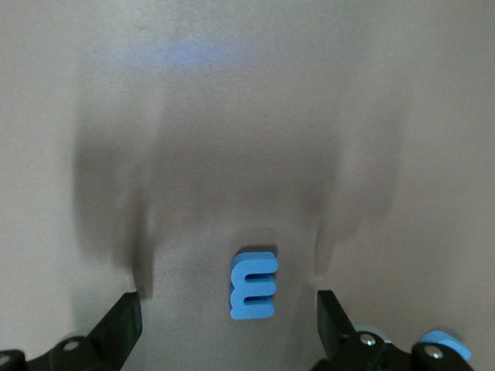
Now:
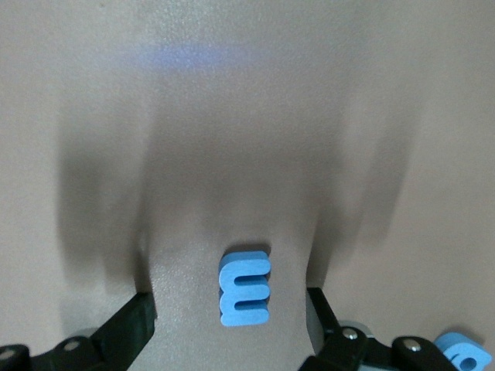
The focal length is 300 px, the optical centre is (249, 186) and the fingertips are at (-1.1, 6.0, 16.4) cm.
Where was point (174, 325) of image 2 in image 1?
[186, 316]
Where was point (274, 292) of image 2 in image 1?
[279, 289]
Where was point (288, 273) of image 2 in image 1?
[293, 272]
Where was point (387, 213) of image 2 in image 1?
[382, 211]
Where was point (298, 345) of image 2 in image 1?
[300, 339]
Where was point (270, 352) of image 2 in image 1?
[273, 344]
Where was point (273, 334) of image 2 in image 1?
[277, 327]
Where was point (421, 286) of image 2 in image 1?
[411, 284]
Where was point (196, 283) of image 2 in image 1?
[208, 279]
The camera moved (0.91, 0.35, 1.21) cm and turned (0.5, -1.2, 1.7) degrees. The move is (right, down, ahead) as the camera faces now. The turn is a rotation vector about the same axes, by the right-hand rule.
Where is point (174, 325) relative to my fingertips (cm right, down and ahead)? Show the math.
In image 1: (186, 316)
Lens distortion: small
Corrected for the turn = (186, 316) rotated by (-0.5, 1.2, -1.7) degrees = (196, 320)
Shift in x = 196 − 174 = 22 px
Pixels from centre = 196 − 249 = -53 px
Depth = (focal length × move right − pixels from centre × move ahead) / shift = (300 × 0.91 − (-53) × 1.21) / 22 = (273 − (-64.13)) / 22 = 337.13 / 22 = 15.3 cm
Right of the camera = (x − centre x) × depth / focal length = (174 − 249) × 15.3 / 300 = -3.8 cm
Down from the camera = (y − centre y) × depth / focal length = (325 − 186) × 15.3 / 300 = 7.1 cm
From the fingertips = (right, down, depth) − fingertips = (-3.8, 7.1, 15.3) − (-1.1, 6.0, 16.4) = (-2.7, 1.1, -1.1) cm
Is that point where the fingertips would close? maybe
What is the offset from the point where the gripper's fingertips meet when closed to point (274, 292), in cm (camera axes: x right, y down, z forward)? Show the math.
In image 1: (279, 289)
Lens distortion: small
Corrected for the turn = (279, 289) rotated by (-0.5, 1.2, -1.7) degrees = (289, 291)
Shift in x = 289 − 274 = 15 px
Pixels from centre = 289 − 249 = 40 px
Depth = (focal length × move right − pixels from centre × move ahead) / shift = (300 × 0.91 − 40 × 1.21) / 15 = (273 − 48.4) / 15 = 224.6 / 15 = 15.0 cm
Right of the camera = (x − centre x) × depth / focal length = (274 − 249) × 15.0 / 300 = 1.2 cm
Down from the camera = (y − centre y) × depth / focal length = (292 − 186) × 15.0 / 300 = 5.3 cm
From the fingertips = (right, down, depth) − fingertips = (1.2, 5.3, 15.0) − (-1.1, 6.0, 16.4) = (2.3, -0.7, -1.4) cm
Is that point where the fingertips would close? maybe
